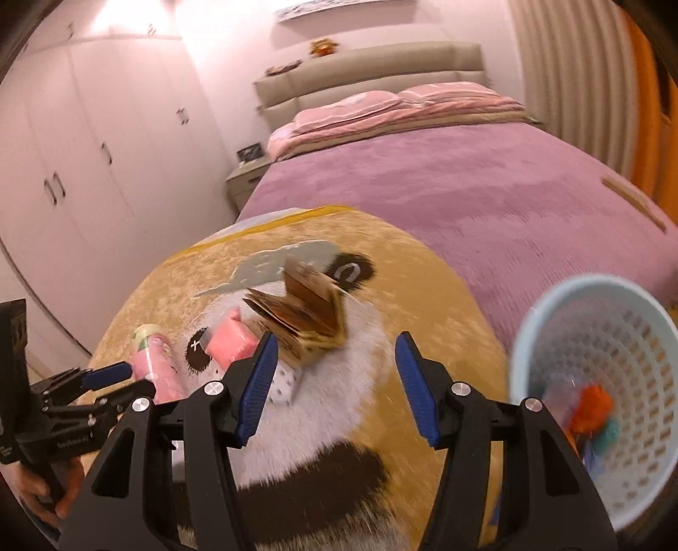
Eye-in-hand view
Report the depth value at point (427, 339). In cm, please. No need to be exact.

Estimated at 18 cm.

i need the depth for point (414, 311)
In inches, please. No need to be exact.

Somewhere near 8 in.

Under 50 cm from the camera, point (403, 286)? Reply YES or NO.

YES

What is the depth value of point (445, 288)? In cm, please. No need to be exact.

I'd estimate 21 cm.

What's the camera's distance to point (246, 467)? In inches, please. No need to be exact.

Looks like 6 in.

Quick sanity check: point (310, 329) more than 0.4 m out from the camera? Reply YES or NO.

NO

